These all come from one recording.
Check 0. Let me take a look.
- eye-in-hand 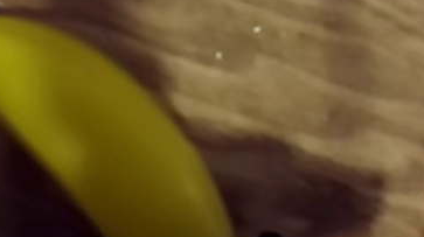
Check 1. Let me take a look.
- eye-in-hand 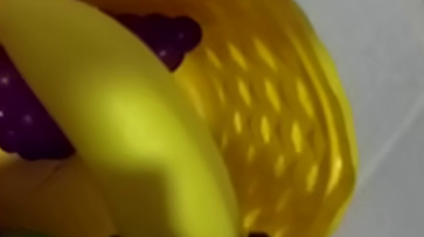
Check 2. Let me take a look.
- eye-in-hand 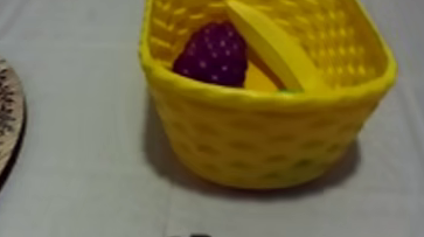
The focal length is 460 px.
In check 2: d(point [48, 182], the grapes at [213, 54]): 169 millimeters.
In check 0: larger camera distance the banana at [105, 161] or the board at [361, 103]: The board.
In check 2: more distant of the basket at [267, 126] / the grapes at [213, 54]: The grapes.
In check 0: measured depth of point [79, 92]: 101 millimeters.
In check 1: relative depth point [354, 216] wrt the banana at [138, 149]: 217 millimeters.
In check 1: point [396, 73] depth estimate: 319 millimeters.
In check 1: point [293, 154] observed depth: 215 millimeters.
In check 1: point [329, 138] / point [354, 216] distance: 148 millimeters.
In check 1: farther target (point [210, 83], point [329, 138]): Point [210, 83].
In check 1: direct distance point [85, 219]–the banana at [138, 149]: 143 millimeters.
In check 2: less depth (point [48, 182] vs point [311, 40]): Point [48, 182].
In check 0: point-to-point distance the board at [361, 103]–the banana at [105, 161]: 80 millimeters.
